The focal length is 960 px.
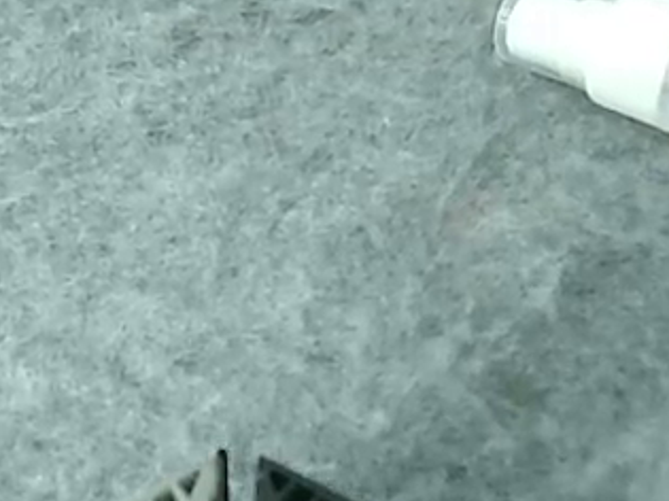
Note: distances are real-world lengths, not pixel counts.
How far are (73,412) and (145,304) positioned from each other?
27 millimetres

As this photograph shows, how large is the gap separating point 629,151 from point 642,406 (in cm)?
5.4

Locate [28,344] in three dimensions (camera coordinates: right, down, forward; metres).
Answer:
(-0.065, 0.020, 0.201)

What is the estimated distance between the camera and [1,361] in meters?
0.20

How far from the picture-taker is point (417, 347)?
0.599ft

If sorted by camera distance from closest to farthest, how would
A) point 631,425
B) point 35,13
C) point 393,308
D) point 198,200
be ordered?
point 631,425 < point 393,308 < point 198,200 < point 35,13

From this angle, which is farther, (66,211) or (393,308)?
(66,211)

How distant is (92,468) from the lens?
184mm

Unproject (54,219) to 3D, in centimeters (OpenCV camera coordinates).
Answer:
(-6.3, -0.7, 21.4)

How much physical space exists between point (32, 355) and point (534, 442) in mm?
104

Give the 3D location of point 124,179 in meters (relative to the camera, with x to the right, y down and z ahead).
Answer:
(-0.047, -0.016, 0.216)

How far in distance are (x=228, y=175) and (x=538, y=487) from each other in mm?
94

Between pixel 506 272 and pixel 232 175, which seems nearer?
pixel 506 272

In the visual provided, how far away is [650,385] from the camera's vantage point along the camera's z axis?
17.0cm

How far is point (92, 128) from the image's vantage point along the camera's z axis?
225 mm

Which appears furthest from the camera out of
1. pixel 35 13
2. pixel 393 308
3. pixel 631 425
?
pixel 35 13

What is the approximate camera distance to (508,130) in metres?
0.20

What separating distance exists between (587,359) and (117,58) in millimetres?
132

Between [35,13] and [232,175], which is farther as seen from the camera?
[35,13]

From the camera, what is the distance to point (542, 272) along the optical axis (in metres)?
0.18

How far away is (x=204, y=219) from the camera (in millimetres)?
206

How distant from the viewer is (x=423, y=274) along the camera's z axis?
0.19m
